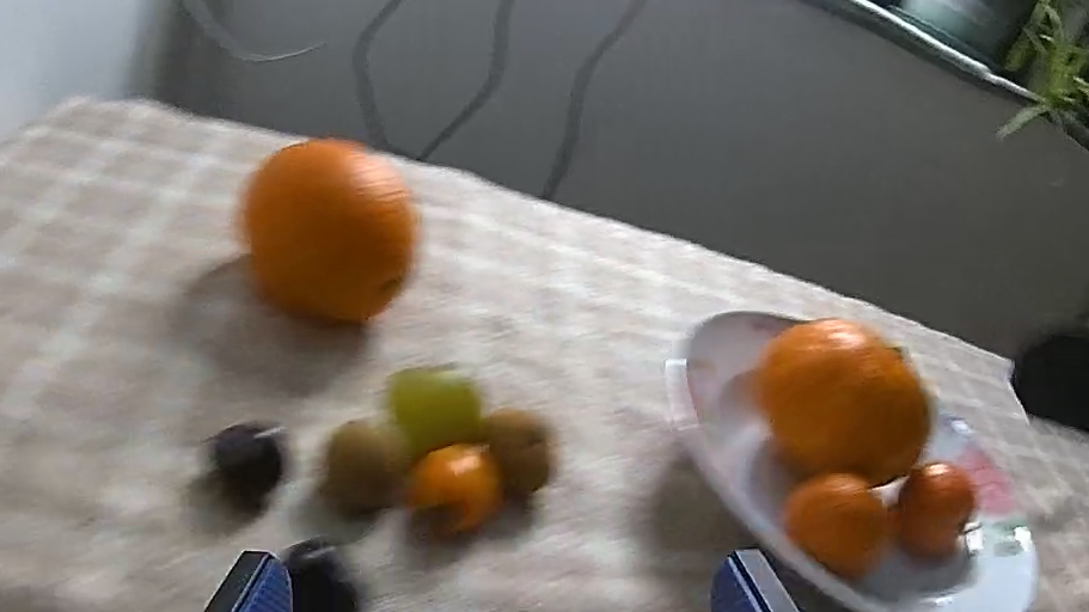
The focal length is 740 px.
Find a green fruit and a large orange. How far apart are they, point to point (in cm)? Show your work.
Green fruit: pixel (435, 402), depth ~ 22.7 cm
Large orange: pixel (329, 219), depth ~ 24.6 cm
Offset in the image plane ~ 7.3 cm
Depth offset = 24.6 - 22.7 = 1.9 cm
Distance = sqrt(offset in the image plane**2 + depth offset**2) = sqrt(7.3**2 + 1.9**2) = 7.5 cm
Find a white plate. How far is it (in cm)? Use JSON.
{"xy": [973, 597], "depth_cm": 22.8}
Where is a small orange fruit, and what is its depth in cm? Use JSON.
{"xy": [833, 515], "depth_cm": 22.0}
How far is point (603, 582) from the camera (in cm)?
21.4
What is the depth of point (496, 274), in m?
0.338
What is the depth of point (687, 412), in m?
0.241
